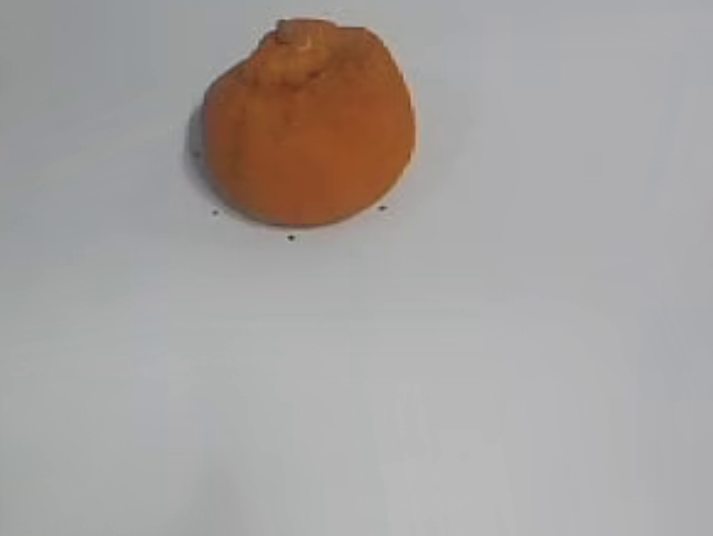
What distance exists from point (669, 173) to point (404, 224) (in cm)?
10.8

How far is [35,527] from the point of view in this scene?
0.403 m

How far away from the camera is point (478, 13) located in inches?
21.94

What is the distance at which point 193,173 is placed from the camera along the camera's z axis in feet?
1.631

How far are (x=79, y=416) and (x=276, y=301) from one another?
0.263 ft

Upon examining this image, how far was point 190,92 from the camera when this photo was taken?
20.72 inches

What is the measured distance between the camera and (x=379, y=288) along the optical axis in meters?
0.460

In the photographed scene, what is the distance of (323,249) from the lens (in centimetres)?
47.2

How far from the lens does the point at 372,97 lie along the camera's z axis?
0.474 metres

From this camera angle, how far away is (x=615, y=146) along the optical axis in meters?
0.505

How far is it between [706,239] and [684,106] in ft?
0.234

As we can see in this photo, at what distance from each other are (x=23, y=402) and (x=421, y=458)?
136mm

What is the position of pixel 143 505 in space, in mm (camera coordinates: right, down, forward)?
(-68, 75, 408)

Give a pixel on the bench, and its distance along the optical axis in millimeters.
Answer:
[571,429], 424 millimeters

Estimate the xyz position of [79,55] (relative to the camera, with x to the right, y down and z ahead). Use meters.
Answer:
(-0.120, -0.092, 0.541)
